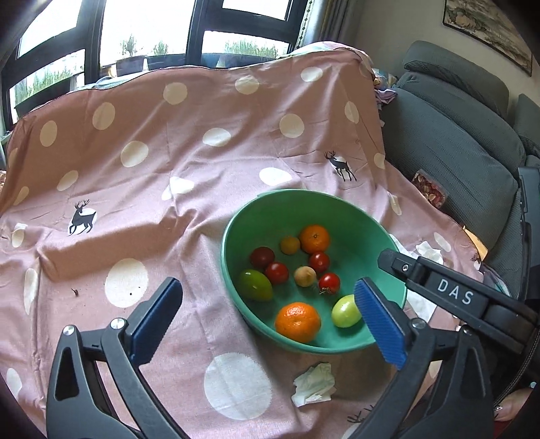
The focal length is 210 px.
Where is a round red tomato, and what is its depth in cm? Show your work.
Position in the image: (276, 272)
Opposite edges: (270, 263), (284, 282)
Size in the image = sqrt((284 - 270)^2 + (282 - 263)^2) = 24 px
Real size ≈ 2.7 cm
Distance = focal length * real size / size in the image = 210 * 2.7 / 24 = 23.6 cm
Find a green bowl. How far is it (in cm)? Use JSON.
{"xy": [278, 214], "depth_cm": 26.5}
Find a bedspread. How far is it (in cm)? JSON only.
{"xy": [126, 182], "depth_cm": 32.6}
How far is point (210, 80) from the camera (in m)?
0.452
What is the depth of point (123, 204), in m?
0.290
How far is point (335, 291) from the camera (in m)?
0.237
